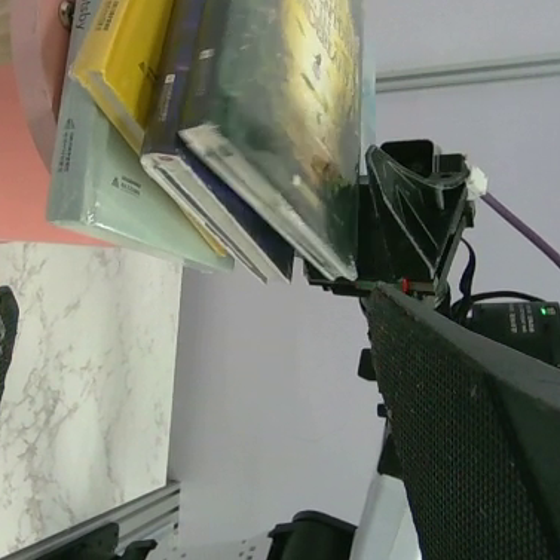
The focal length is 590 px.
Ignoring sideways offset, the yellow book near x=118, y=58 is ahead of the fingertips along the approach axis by 10.1 centimetres.
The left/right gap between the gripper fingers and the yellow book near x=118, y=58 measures 2.7 centimetres to the left.
